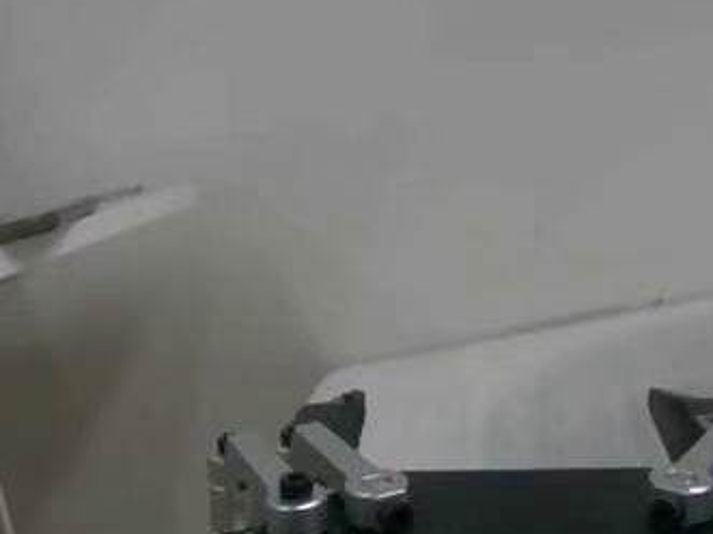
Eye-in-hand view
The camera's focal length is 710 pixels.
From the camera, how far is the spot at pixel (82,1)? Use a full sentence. The distance between the camera and the spot at pixel (82,1) comes out to 713 millimetres.
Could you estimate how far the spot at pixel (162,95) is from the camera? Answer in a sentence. The camera sees the spot at pixel (162,95) at a depth of 716 millimetres.
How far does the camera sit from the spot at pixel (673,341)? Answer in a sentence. The distance between the lens and the spot at pixel (673,341) is 559 millimetres.
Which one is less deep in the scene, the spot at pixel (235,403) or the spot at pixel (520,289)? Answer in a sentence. Between the spot at pixel (235,403) and the spot at pixel (520,289), the one closer to the camera is the spot at pixel (520,289).
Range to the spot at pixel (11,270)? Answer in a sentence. The image puts the spot at pixel (11,270) at a depth of 382 millimetres.
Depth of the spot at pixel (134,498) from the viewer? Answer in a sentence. The range from the camera to the spot at pixel (134,498) is 842 millimetres.
